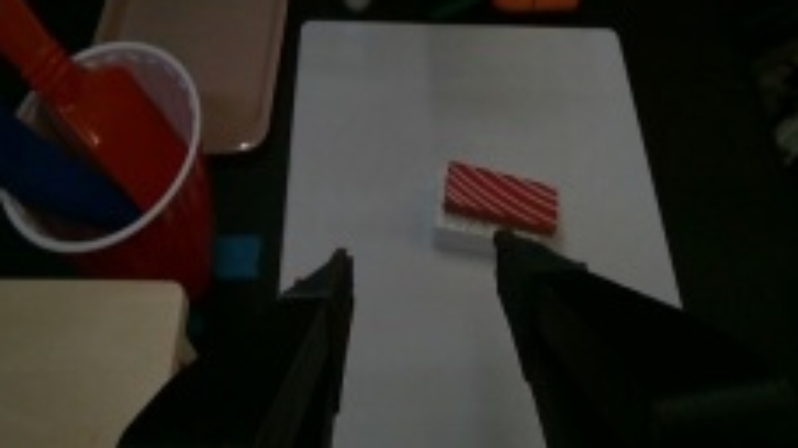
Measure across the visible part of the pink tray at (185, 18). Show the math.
Real size ≈ 13.6 cm
Edges: (106, 8), (280, 31)
Apparent size = √((280 - 106)² + (31 - 8)²) = 176 px
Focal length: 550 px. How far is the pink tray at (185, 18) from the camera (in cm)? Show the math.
Depth = focal length · real size / apparent size = 550 · 13.6 / 176 = 42.5 cm
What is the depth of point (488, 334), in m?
0.338
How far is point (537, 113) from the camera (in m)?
0.403
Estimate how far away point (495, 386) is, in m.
0.326
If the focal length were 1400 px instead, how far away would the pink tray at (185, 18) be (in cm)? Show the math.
Depth = focal length · real size / apparent size = 1400 · 13.6 / 176 = 108.2 cm
